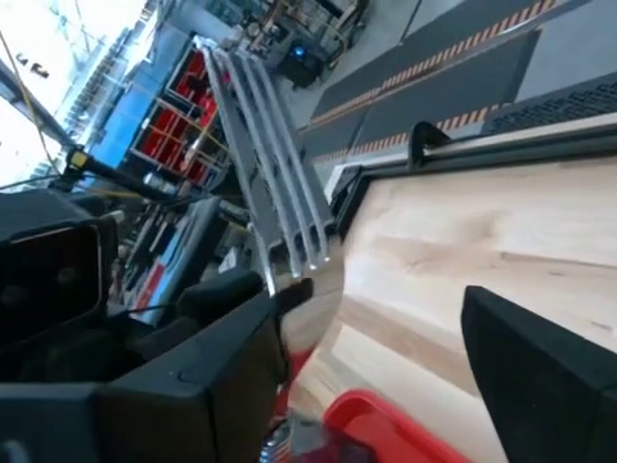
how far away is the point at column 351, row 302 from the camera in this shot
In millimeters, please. 573 mm
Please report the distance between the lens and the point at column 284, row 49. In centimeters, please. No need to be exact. 501 cm
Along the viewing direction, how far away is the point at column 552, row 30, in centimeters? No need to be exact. 181 cm
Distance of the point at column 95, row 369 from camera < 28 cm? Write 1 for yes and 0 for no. 1
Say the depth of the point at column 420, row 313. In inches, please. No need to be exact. 17 in
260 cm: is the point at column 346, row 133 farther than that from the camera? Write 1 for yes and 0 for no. 1
